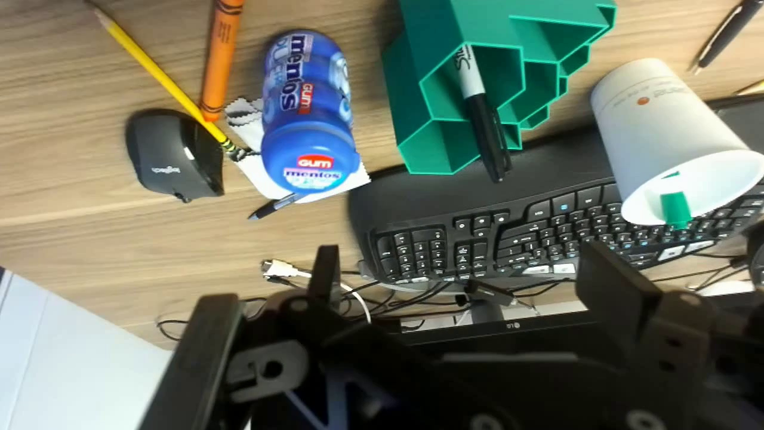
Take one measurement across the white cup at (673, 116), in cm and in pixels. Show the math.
Actual span ≈ 12.1 cm
Edges: (657, 59), (701, 215)
Apparent span = √((701 − 657)² + (215 − 59)²) = 162 px
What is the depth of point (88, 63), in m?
0.28
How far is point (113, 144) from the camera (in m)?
0.34
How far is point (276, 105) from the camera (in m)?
0.23
